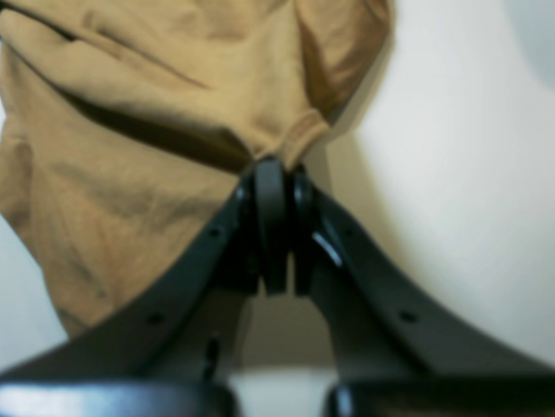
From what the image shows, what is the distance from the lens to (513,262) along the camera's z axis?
0.168 meters

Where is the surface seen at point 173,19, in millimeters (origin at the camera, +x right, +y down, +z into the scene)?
(-65, -118, 200)

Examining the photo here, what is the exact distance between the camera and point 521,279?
6.49 inches

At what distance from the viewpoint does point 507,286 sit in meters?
0.164

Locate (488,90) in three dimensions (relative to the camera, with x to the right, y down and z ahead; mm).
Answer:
(139, -78, 205)

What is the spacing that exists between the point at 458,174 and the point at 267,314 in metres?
0.139

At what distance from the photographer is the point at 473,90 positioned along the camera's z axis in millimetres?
206

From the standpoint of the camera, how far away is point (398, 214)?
18.4cm

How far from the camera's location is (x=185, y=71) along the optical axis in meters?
0.186

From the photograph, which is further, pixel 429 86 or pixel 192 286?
pixel 429 86

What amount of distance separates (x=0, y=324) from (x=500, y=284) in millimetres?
284

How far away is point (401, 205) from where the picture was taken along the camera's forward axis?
0.610 ft

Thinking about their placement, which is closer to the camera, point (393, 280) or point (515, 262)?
point (393, 280)

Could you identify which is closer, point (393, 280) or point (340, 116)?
point (393, 280)

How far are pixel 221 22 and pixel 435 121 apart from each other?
0.489ft

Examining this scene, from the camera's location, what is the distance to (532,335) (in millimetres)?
155

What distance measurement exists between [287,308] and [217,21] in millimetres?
178
